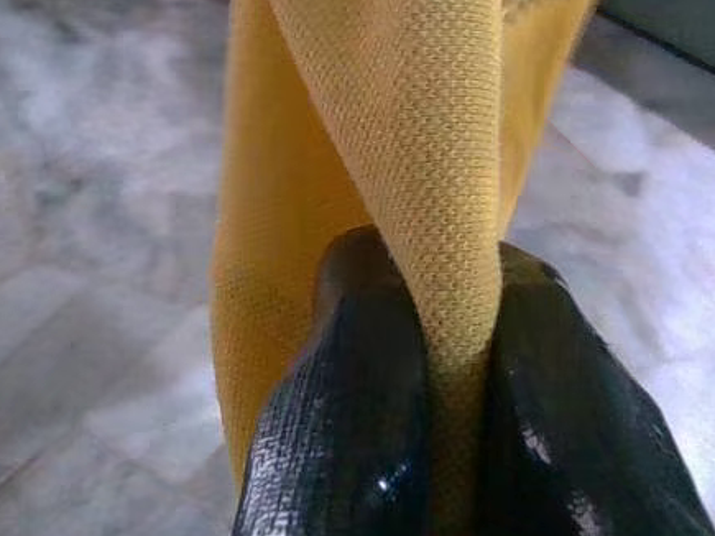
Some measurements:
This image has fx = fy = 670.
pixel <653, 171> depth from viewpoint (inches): 37.8
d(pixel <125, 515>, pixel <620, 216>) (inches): 29.0
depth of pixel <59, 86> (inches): 38.4
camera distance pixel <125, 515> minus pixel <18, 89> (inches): -7.6
